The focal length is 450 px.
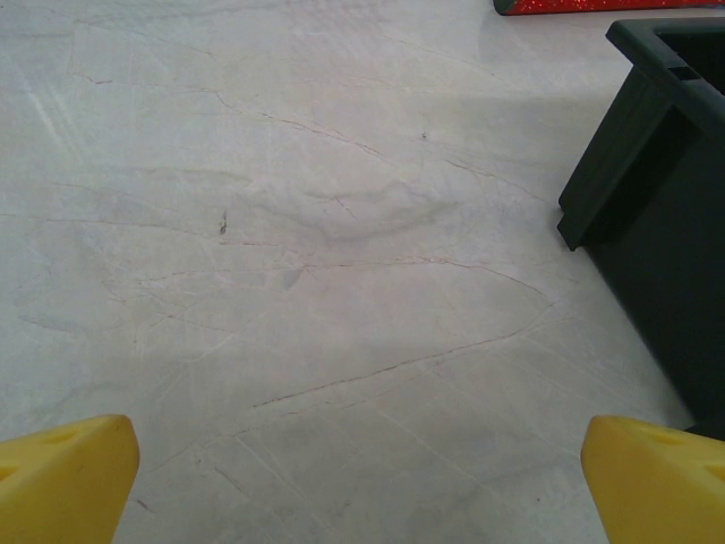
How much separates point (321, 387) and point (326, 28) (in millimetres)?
254

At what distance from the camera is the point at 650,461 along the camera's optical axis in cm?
7.3

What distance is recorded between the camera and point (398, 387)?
0.496 feet

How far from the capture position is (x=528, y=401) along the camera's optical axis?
5.91 inches

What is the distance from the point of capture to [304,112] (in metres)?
0.242

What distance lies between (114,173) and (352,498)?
0.176m

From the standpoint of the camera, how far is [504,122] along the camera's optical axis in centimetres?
24.5

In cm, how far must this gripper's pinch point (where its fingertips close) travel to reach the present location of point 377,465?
4.9

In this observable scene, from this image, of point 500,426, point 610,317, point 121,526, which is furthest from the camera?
point 610,317

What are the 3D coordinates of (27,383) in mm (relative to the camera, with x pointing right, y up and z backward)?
(-108, -36, -145)

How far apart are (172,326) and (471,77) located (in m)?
0.225

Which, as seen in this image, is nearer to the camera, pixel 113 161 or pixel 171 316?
pixel 171 316

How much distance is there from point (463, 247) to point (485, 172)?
0.052m

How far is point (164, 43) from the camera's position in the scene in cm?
28.0

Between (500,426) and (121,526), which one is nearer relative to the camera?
(121,526)

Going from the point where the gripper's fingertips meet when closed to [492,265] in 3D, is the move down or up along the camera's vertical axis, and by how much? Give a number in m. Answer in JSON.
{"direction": "up", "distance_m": 0.038}

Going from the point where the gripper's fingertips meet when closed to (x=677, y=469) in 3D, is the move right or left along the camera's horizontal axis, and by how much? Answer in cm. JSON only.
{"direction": "right", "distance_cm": 4.8}

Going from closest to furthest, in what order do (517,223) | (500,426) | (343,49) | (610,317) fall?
1. (500,426)
2. (610,317)
3. (517,223)
4. (343,49)

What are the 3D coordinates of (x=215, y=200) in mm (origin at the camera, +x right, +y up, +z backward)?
(-63, 33, -200)

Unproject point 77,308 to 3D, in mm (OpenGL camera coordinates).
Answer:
(-103, -13, -163)

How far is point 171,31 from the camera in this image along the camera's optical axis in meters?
0.289

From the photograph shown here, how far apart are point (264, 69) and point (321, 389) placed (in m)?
0.204

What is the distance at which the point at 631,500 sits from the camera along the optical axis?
7.8 centimetres

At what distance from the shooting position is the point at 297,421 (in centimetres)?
14.3

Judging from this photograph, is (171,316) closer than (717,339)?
No

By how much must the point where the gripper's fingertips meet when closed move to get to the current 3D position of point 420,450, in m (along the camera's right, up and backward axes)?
(0.020, -0.020, -0.046)

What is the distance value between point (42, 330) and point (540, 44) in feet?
1.083
